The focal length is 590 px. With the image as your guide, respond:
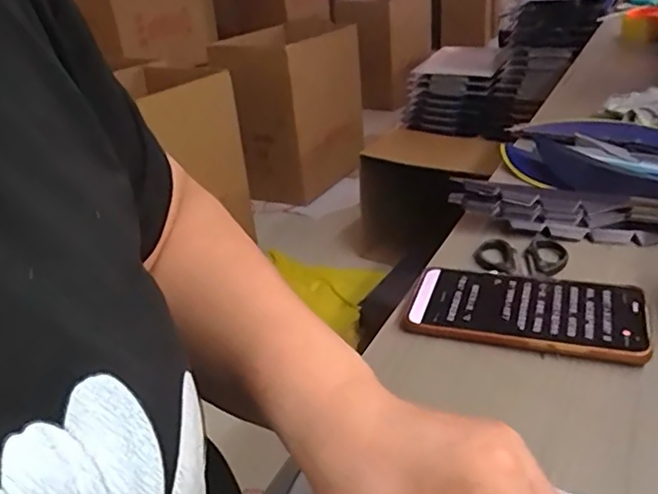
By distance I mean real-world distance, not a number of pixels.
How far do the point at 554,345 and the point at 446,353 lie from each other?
0.07 m

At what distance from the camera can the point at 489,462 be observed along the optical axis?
20.7 centimetres

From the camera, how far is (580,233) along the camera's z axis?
0.52 meters

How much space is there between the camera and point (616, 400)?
0.36m

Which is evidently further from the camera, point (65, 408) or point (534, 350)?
point (534, 350)

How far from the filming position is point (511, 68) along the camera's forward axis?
78.07 inches

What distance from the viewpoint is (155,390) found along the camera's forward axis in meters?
0.18

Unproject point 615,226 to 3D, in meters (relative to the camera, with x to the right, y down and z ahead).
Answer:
(0.260, -0.019, 0.522)

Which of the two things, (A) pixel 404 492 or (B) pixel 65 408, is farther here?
(A) pixel 404 492

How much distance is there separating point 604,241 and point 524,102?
5.231 ft

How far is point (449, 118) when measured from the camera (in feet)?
7.23

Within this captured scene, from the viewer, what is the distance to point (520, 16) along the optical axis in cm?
192.9

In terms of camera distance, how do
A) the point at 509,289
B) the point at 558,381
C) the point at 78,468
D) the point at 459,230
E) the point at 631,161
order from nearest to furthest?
the point at 78,468 < the point at 558,381 < the point at 509,289 < the point at 459,230 < the point at 631,161

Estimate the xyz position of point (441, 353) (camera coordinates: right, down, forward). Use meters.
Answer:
(0.079, 0.075, 0.409)

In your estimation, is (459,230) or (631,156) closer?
(459,230)

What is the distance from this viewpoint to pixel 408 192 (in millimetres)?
1974

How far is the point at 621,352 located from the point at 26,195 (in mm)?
346

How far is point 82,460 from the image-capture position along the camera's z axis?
15.6 cm

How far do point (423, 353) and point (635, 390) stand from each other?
0.449 feet

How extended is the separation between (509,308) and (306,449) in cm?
22.7

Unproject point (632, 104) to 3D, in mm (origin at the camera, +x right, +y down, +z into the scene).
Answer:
(422, -197, 798)

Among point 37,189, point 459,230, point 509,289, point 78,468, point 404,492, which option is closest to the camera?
point 78,468
